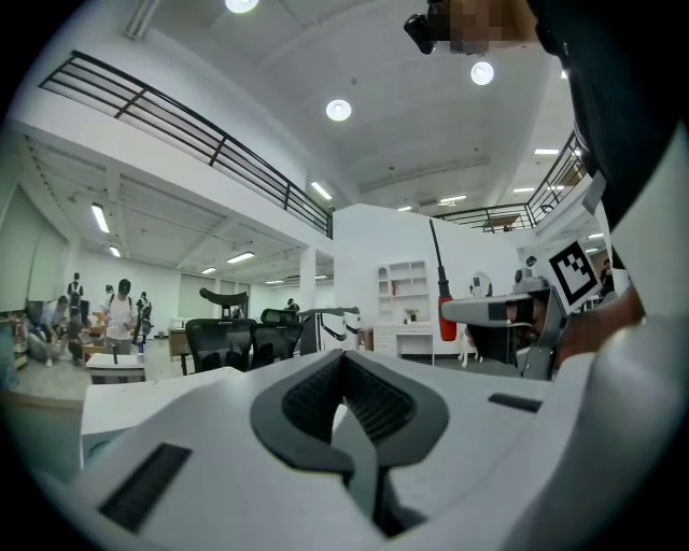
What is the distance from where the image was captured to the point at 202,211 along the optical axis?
6.751 feet

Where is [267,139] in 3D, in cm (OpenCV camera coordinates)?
(-160.2, -283.8, 268.2)

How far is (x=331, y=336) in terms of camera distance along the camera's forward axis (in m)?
2.35

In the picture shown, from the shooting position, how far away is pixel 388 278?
123.05 inches

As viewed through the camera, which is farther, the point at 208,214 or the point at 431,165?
the point at 431,165

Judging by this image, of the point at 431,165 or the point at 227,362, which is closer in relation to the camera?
the point at 227,362

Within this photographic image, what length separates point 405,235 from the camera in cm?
316.8

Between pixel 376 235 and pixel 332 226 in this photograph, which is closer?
pixel 376 235

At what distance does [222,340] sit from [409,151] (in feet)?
20.59

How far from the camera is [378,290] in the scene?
3.23 metres

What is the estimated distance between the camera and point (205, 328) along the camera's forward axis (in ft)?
2.85

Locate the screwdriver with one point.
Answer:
(448,331)

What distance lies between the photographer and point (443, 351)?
2.49 m

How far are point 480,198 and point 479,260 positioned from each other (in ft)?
19.76

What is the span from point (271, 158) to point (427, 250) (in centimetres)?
368.4

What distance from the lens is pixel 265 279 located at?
6.30m

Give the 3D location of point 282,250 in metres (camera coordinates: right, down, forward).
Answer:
(-1.572, -0.592, 4.050)

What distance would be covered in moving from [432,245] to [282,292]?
608.2 centimetres
